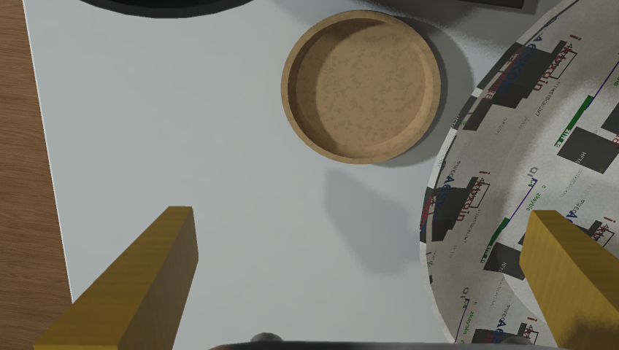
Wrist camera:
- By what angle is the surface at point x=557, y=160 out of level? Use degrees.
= 0
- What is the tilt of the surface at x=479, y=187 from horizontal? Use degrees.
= 31
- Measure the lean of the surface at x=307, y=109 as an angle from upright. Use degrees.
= 90
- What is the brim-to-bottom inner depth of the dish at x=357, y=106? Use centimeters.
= 0.6
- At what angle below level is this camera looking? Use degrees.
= 63
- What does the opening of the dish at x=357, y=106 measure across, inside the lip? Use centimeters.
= 5.2
